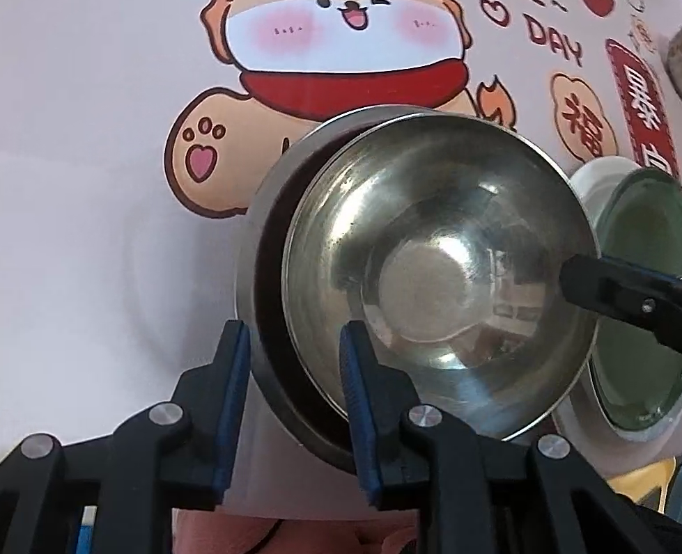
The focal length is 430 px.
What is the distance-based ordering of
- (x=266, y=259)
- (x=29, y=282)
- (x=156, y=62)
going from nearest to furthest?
(x=266, y=259), (x=29, y=282), (x=156, y=62)

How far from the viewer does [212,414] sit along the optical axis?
0.272 ft

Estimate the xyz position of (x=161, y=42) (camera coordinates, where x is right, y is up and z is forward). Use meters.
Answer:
(-0.095, 0.126, 0.191)

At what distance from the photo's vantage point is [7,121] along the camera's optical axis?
16.0 cm

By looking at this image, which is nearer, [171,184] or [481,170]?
[481,170]

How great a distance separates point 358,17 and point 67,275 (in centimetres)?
22.3

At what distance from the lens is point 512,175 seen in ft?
0.50

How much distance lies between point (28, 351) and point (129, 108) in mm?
129

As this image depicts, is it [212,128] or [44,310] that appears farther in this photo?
[212,128]

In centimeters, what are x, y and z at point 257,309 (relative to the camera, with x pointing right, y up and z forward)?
(-2.7, -1.1, 13.6)

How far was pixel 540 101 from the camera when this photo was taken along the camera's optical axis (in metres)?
0.27

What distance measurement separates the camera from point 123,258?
175 millimetres

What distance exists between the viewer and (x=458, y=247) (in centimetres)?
16.4

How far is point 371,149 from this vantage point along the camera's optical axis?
14.1cm

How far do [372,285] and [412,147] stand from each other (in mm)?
51

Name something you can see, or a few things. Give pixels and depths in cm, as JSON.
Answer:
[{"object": "cartoon dragon cloth", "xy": [11, 102], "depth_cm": 16.1}, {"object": "inner bowl", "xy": [436, 256], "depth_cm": 16.3}, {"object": "outer bowl", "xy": [271, 312], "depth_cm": 13.6}]

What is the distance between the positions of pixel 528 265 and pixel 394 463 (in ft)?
0.35

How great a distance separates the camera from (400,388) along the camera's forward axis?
0.10 metres
